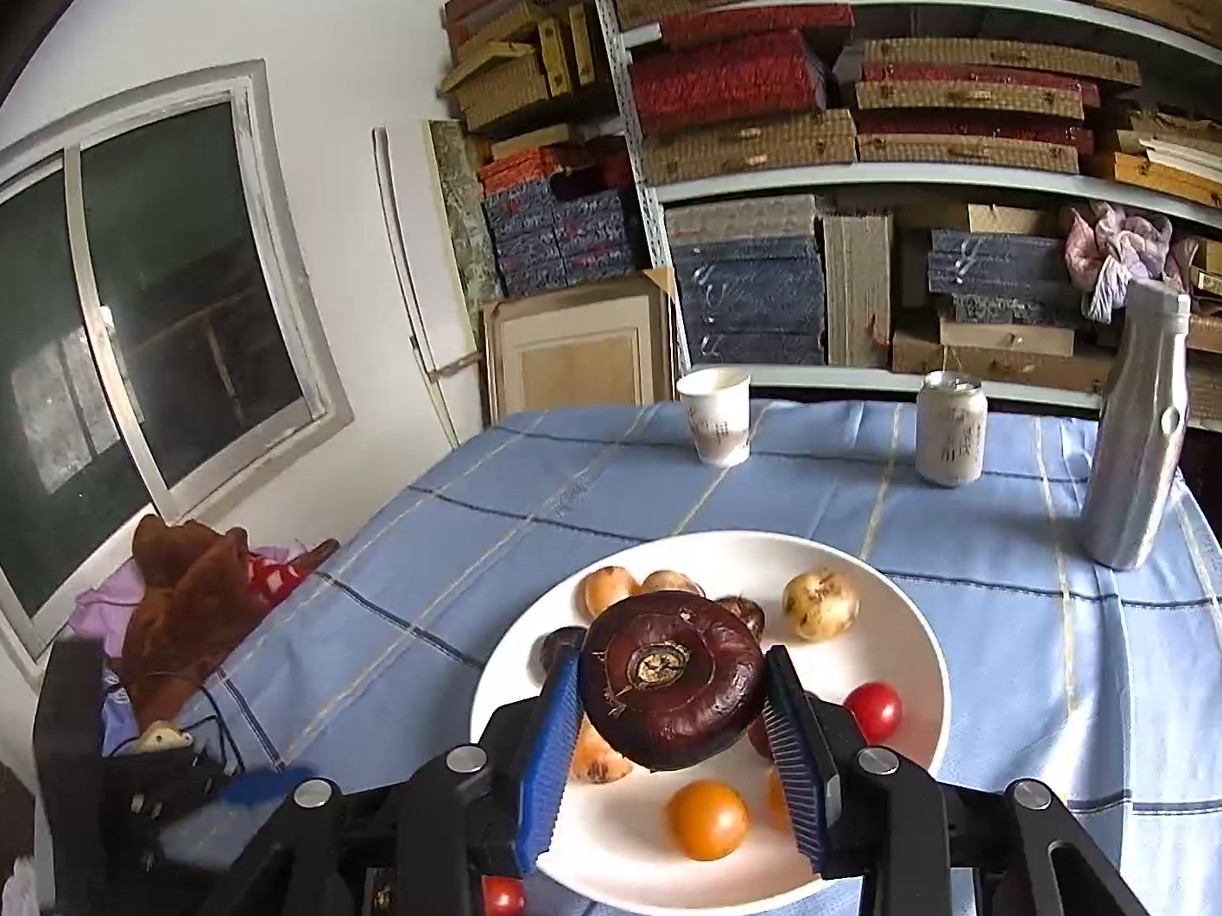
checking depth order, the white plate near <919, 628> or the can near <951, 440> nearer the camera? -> white plate
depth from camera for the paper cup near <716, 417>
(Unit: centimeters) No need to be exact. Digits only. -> 50
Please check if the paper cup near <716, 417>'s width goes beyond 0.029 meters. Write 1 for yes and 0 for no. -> 1
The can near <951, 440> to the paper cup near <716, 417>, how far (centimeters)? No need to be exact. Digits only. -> 22
